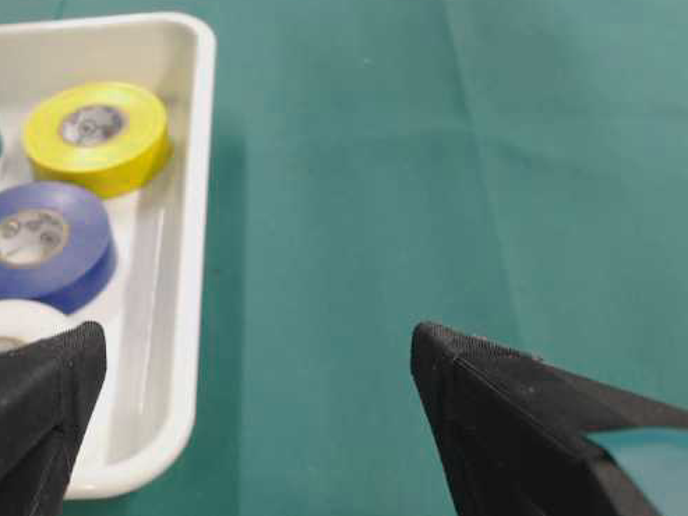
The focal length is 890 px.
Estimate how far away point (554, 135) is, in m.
0.446
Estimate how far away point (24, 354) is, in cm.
14.0
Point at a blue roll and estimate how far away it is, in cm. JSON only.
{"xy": [35, 243], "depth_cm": 42.5}
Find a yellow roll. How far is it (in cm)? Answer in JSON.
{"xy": [96, 135], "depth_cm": 45.8}
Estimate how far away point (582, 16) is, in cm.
51.3
